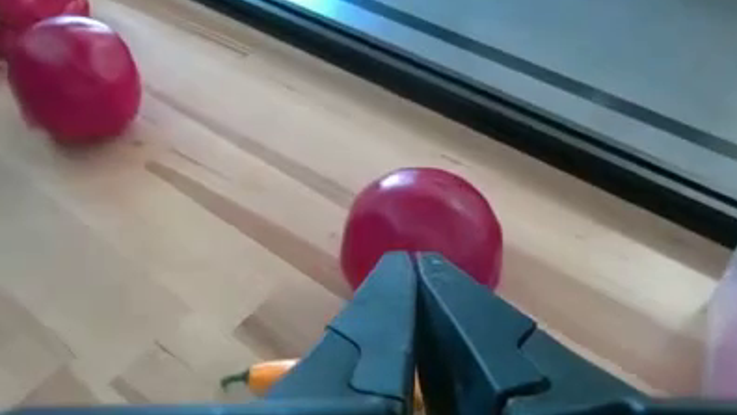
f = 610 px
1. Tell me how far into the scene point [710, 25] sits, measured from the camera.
approx. 209.4 centimetres
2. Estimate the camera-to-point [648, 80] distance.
approx. 186.1 centimetres
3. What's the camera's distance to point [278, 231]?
approx. 30.2 centimetres
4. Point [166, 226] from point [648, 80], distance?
approx. 188.0 centimetres
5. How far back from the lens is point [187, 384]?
approx. 24.7 centimetres
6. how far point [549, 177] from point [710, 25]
approx. 216.7 centimetres
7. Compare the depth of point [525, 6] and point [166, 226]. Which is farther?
point [525, 6]
